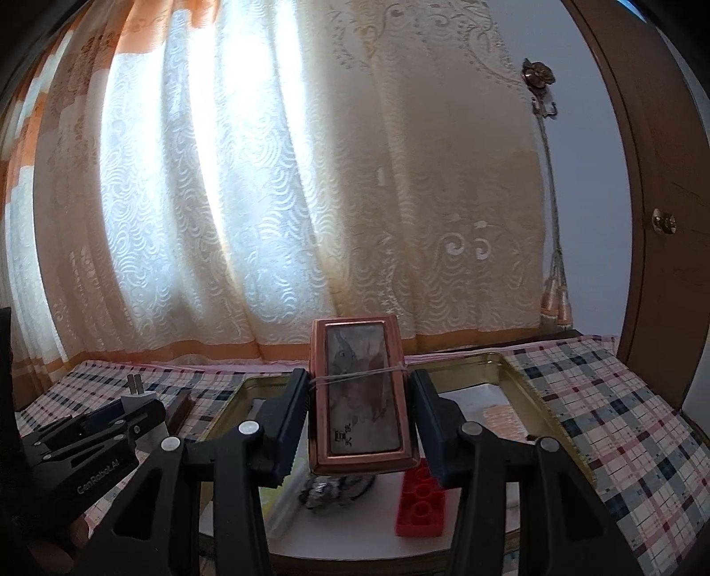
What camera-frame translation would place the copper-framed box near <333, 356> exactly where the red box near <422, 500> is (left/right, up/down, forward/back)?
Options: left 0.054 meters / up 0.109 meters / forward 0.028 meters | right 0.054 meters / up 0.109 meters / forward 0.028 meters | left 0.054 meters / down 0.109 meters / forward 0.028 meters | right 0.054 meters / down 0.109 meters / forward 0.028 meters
right 0.054 meters / down 0.109 meters / forward 0.028 meters
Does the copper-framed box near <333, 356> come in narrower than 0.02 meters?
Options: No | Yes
No
